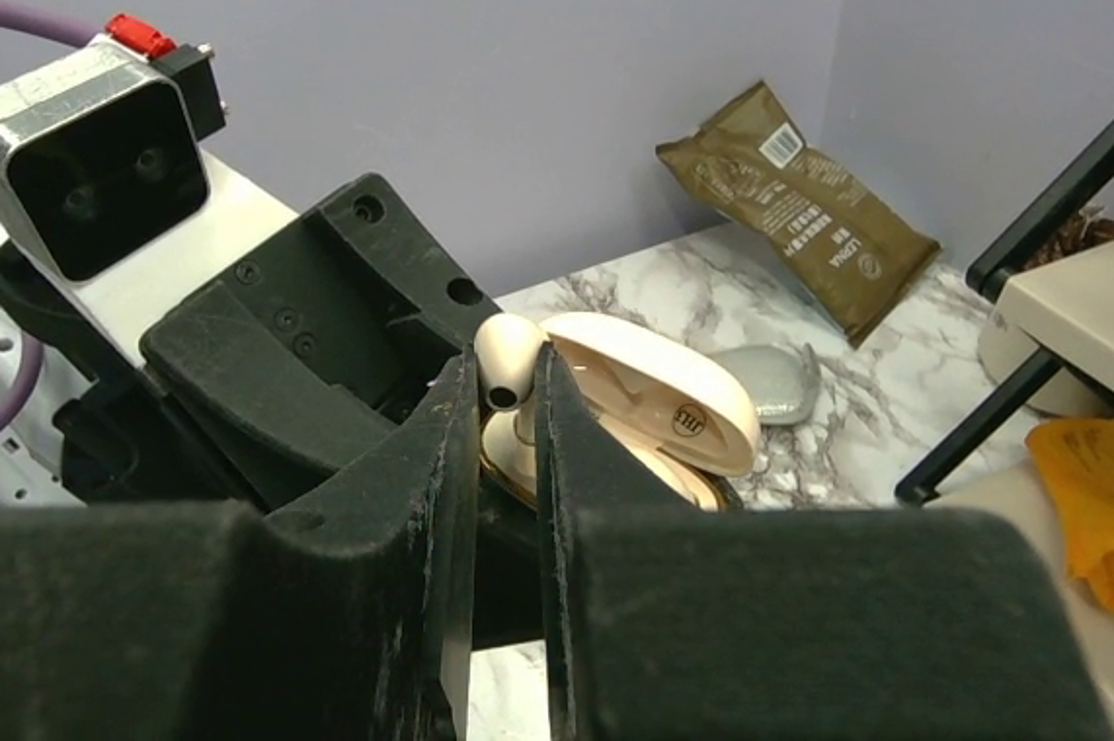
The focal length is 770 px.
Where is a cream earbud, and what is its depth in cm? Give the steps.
Position in the image: (504, 357)
Endpoints: (490, 407), (517, 317)
Apparent size = sqrt((517 - 490)**2 + (407 - 317)**2) = 94 px
Real size ~ 1.7 cm
Depth = focal length * real size / apparent size = 770 * 1.7 / 94 = 13.9 cm
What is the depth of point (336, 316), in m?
0.197
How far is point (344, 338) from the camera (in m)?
0.197
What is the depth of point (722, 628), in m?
0.031
